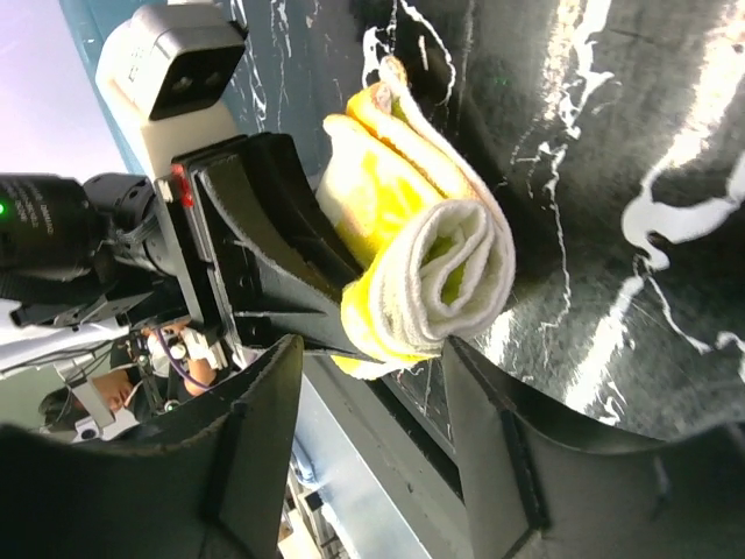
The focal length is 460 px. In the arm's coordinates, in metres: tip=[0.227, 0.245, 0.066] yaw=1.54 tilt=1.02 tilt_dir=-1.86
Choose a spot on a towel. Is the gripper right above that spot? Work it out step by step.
Towel: pixel (435, 235)
Where the gripper would land: (502, 284)
Error right in the image ≈ -0.004 m
Error up in the image ≈ 0.031 m
Image right, in the arm's axes = (cos(yaw), sin(yaw)) = (cos(1.54), sin(1.54)) = (0.031, 1.000)
Image up, in the arm's axes = (-sin(yaw), cos(yaw)) = (-1.000, 0.031)
Move = error right × image right + error up × image up = -0.004 × (0.031, 1.000) + 0.031 × (-1.000, 0.031) = (-0.031, -0.003) m
Goal = tip + move = (0.227, 0.245) + (-0.031, -0.003) = (0.196, 0.242) m
Distance to move = √((-0.031)² + (-0.003)²) = 0.031 m
Lined up (within 0.02 m)? 0.031 ≥ 0.02, so no
